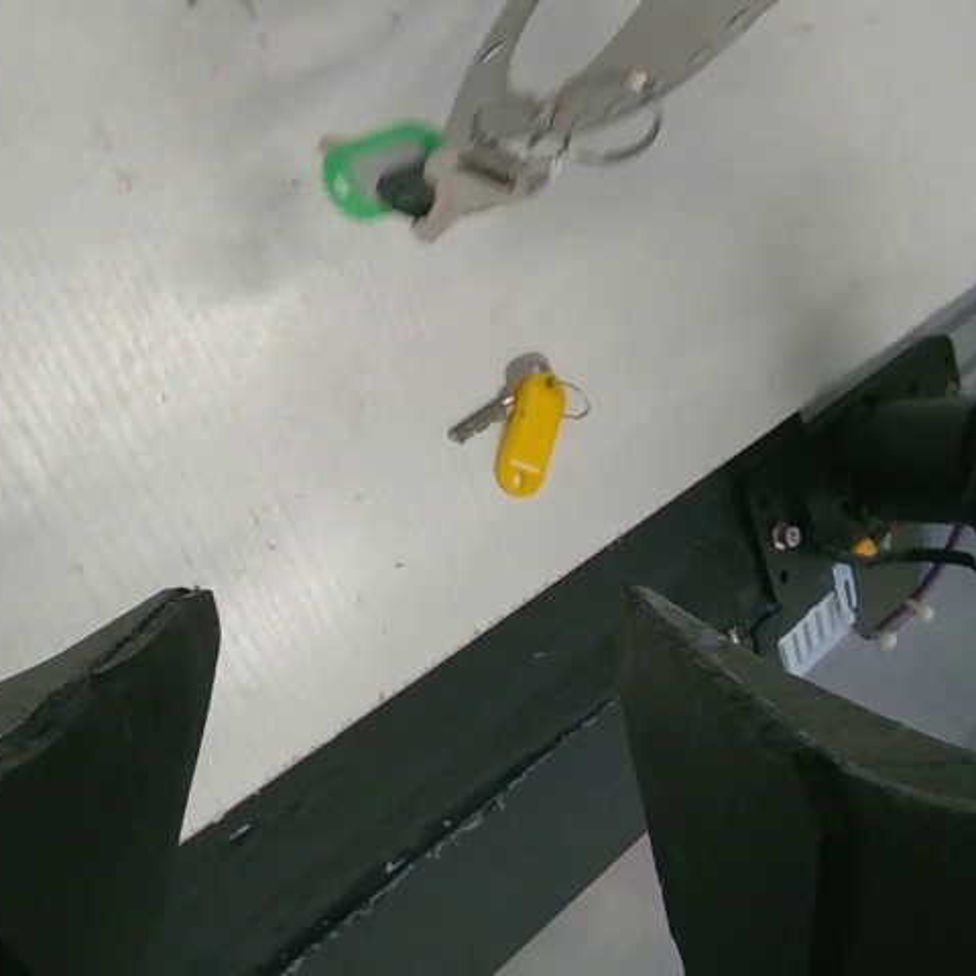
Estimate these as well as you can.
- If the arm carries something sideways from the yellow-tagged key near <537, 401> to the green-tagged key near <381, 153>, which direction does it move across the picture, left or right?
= left
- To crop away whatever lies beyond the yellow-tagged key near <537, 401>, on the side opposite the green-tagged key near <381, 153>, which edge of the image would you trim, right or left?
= right
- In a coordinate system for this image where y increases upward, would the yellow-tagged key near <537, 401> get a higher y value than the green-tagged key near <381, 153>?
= no
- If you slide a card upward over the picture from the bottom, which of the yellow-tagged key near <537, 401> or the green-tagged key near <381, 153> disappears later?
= the green-tagged key
